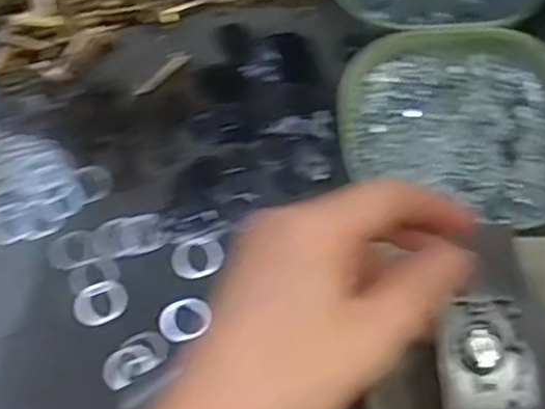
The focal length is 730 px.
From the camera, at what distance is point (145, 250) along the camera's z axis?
471 mm

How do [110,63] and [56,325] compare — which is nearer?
[56,325]

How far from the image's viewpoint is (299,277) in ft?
0.951

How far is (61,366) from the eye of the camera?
0.446 m

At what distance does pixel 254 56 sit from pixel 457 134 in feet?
0.491

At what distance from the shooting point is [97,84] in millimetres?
503

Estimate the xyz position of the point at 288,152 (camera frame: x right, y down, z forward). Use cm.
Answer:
(1.1, -3.5, 48.9)

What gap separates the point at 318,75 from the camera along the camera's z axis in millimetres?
500

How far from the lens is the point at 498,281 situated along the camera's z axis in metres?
0.389

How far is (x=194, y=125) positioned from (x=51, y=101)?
98 mm

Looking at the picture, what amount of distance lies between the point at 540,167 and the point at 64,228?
12.25 inches

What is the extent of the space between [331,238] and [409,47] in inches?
9.56

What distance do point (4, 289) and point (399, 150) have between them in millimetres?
266

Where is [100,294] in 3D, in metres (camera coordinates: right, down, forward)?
(-0.108, 0.056, 0.461)

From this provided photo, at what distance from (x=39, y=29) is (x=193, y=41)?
10.4 centimetres

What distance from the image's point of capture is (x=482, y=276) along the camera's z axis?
38.9 cm

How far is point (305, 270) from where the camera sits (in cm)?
29.0

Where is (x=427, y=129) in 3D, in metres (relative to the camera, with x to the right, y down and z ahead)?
(0.104, -0.050, 0.487)

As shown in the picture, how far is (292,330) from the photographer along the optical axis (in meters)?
0.285
